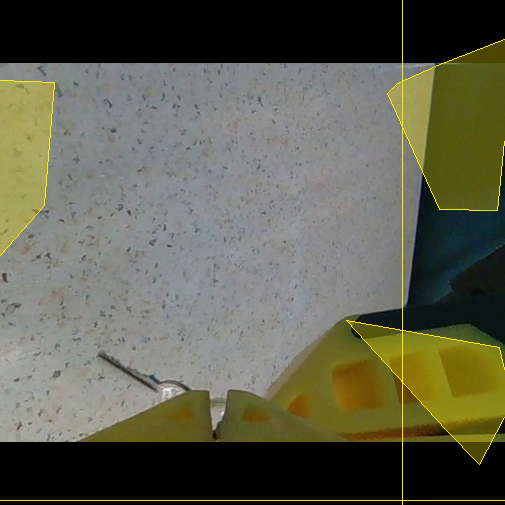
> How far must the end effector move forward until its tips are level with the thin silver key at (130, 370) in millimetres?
95mm
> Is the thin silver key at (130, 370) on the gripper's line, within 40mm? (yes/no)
no
